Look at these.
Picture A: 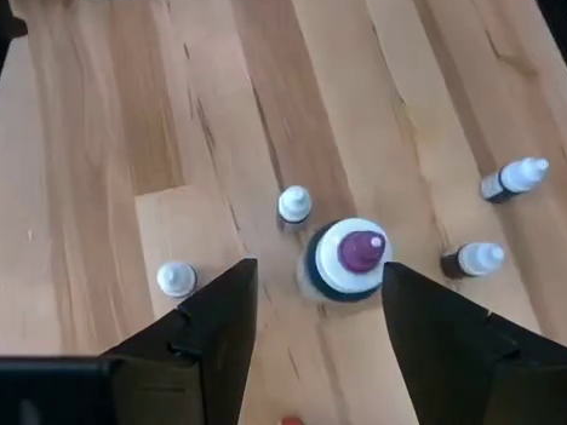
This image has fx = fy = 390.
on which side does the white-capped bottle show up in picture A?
right
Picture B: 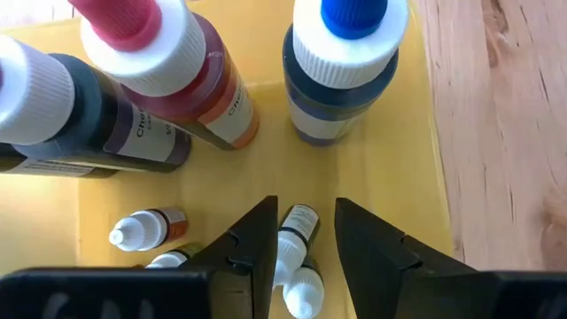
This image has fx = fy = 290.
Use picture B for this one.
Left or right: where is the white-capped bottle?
left
